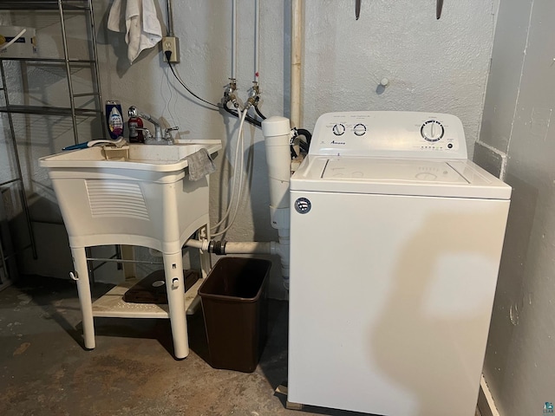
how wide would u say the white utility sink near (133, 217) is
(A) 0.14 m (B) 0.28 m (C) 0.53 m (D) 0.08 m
C
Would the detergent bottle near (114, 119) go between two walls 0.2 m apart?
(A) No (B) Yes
B
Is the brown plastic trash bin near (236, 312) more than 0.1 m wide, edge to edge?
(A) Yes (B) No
A
